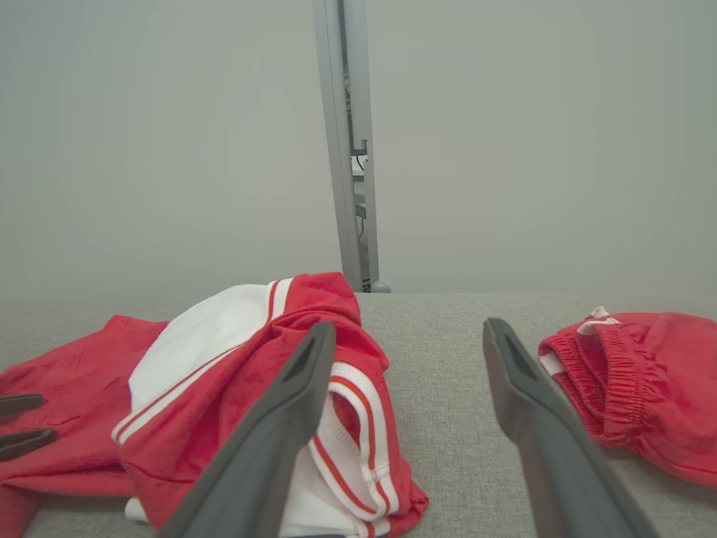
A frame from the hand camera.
### Which is the far one, the spot at (364, 172) or the spot at (409, 397)?
The spot at (364, 172).

### Quick check: how far is the spot at (520, 288) from the spot at (382, 126)? A rough figure will do. Don't use digits.
Thirty-eight centimetres.

### In this photo, does the spot at (653, 222) lie less than 83 centimetres from the point the shot was taken from? Answer yes or no.
Yes.

